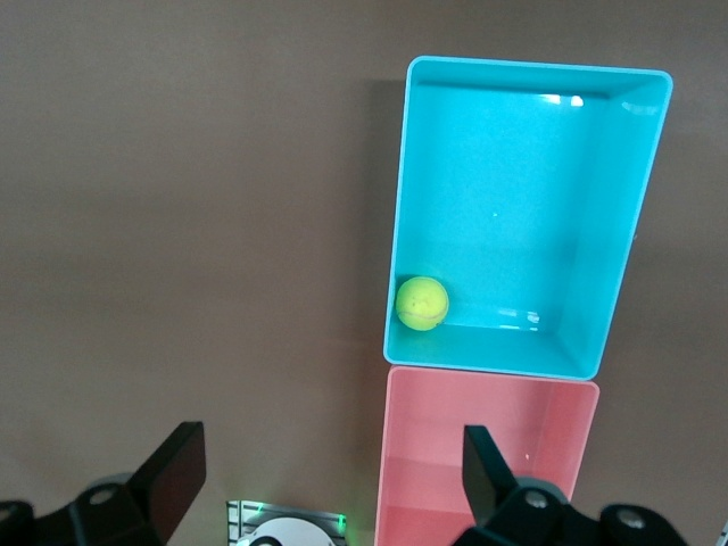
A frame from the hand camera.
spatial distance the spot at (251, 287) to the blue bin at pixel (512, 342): 34.7 centimeters
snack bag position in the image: No snack bag in view
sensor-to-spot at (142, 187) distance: 56.0 centimeters
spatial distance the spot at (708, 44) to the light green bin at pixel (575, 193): Can't see any light green bin
